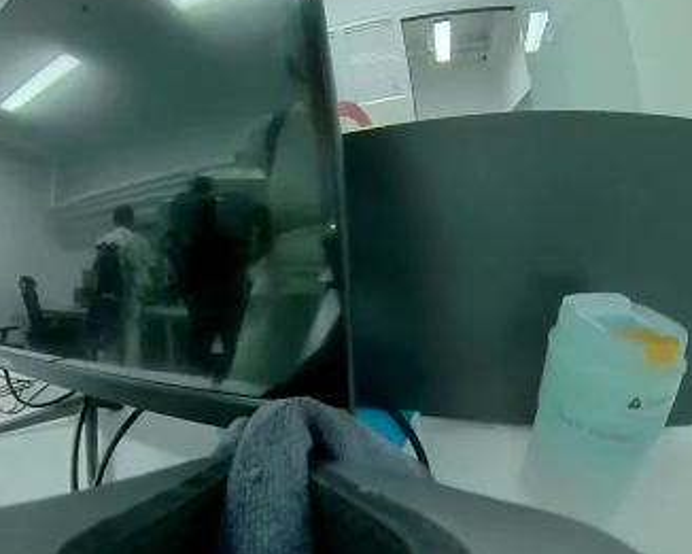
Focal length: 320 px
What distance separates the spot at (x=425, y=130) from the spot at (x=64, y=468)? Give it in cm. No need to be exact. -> Roughly 42 cm
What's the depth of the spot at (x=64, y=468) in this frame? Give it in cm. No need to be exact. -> Roughly 19 cm
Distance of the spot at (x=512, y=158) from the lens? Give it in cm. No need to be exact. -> Roughly 22 cm
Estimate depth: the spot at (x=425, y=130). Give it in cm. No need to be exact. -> Roughly 23 cm
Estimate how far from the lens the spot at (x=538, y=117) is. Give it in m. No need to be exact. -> Roughly 0.21 m
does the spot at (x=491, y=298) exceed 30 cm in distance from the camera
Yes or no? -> No
